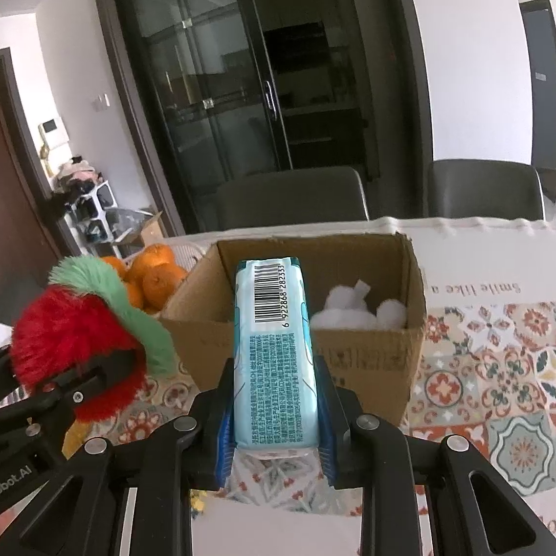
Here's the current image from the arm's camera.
### Could you work out how the light blue tissue pack seen at (x=272, y=347) must move to reach the open cardboard box seen at (x=367, y=357), in terms of the camera's left/right, up/down and forward/back? [cm]
right by 7.1 centimetres / down by 3.4 centimetres / forward by 12.3 centimetres

### Robot gripper fingers open to 4 centimetres: is the light blue tissue pack narrow enough to fit between them? Reply YES or NO.
YES

